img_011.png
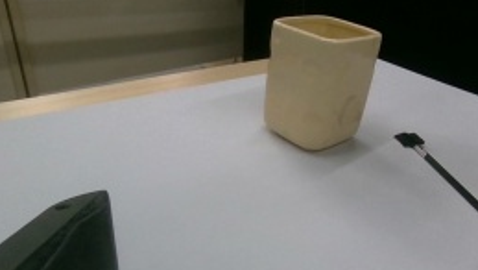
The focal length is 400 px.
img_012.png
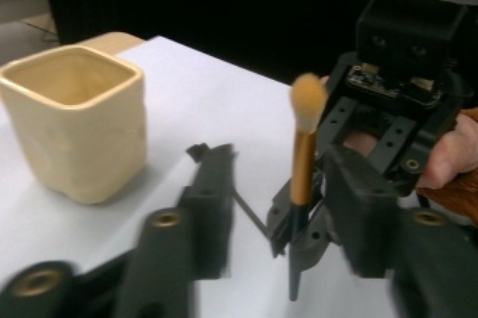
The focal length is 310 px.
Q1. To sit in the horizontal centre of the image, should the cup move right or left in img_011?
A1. left

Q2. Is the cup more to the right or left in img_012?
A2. left

